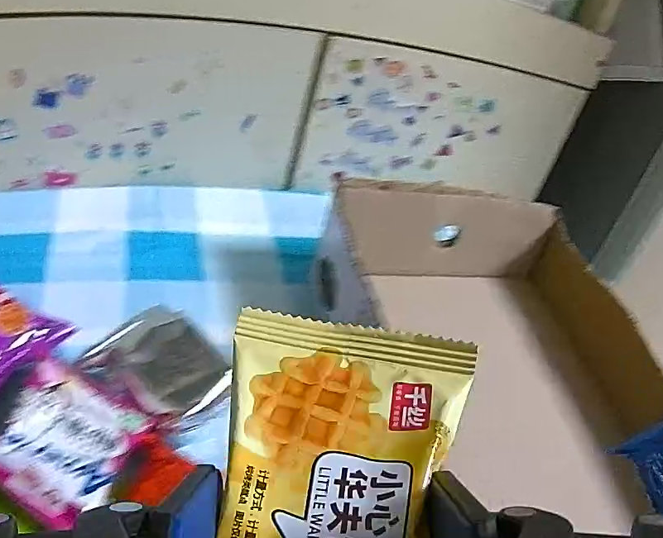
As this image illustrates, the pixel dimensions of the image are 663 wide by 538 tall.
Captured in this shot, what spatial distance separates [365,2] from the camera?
1.397 feet

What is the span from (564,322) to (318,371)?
354 millimetres

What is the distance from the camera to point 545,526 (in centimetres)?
9.0

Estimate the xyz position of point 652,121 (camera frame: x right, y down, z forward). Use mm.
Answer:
(320, -155, 547)

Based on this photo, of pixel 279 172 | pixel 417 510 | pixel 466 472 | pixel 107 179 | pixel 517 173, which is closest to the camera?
pixel 417 510

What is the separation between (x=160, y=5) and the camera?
1.263 ft

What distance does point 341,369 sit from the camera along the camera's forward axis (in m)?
0.15

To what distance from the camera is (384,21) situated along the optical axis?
0.44m

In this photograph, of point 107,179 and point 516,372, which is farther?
point 107,179

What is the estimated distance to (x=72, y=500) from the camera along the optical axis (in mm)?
241

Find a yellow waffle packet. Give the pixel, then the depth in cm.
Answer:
(335, 475), 13.5 cm

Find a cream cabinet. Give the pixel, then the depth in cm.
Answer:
(261,103), 45.9 cm

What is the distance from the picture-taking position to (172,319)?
33.8cm

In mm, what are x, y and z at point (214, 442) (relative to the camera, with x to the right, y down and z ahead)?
(-62, 92, 315)

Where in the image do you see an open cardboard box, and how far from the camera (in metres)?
(517,351), 0.419 metres

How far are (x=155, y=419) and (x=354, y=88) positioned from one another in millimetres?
300

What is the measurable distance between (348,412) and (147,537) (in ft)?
0.19

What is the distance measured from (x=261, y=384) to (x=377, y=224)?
280 mm

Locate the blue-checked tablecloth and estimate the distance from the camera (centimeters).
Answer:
(95,244), 41.3 centimeters

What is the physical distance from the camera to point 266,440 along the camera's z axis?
0.461ft

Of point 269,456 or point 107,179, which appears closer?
point 269,456
